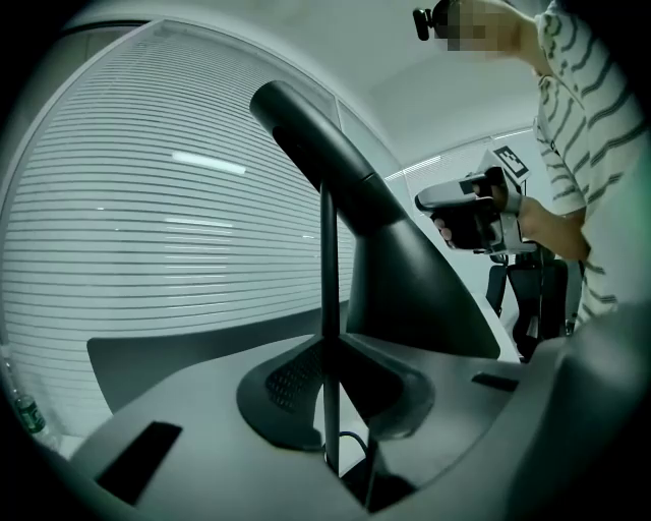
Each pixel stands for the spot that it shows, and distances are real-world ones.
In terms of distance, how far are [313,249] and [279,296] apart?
0.658ft

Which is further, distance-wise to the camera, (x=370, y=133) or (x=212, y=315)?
(x=370, y=133)

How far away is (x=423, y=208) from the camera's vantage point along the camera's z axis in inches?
7.21

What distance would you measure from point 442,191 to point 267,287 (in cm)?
42.6

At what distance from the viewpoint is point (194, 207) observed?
28.6cm

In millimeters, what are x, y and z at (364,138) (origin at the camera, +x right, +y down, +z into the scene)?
(304, -967, 1021)

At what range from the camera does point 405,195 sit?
149.7 cm

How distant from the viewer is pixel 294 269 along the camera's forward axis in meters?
0.469

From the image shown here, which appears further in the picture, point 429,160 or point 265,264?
point 429,160

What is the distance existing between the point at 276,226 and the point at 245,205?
106 mm

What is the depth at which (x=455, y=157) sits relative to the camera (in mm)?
1227

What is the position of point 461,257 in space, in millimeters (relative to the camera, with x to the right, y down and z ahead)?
(1389, -19, 1287)

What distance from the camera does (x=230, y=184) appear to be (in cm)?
35.1

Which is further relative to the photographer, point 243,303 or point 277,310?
point 277,310

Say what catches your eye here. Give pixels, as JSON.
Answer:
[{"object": "thin black upright rod", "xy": [329, 254]}]

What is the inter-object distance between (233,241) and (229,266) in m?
0.062

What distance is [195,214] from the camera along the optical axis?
0.288 metres

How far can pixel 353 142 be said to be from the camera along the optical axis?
34.02 inches
